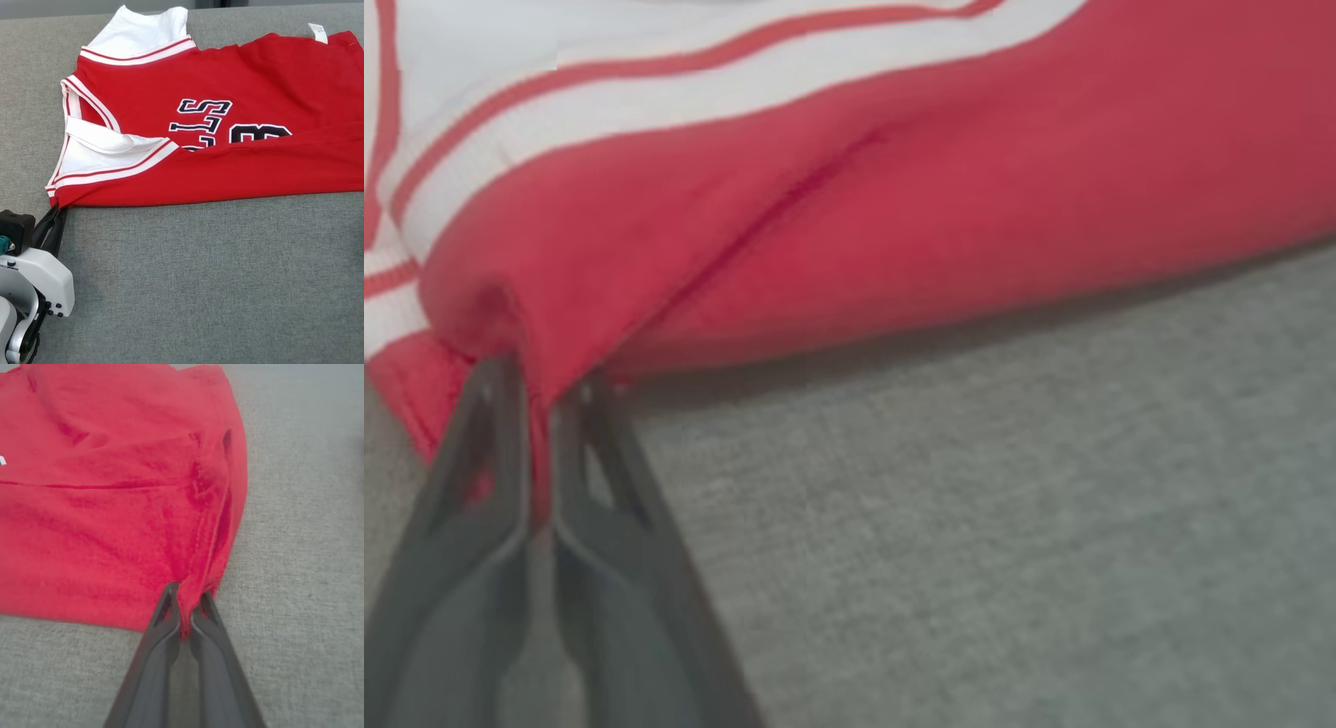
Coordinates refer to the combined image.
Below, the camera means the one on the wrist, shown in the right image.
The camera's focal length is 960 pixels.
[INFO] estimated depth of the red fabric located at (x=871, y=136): 140 mm.
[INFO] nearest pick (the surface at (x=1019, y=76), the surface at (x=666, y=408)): The surface at (x=666, y=408).
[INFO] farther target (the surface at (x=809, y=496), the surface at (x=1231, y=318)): The surface at (x=1231, y=318).
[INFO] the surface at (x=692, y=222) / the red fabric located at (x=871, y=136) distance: 34 mm.
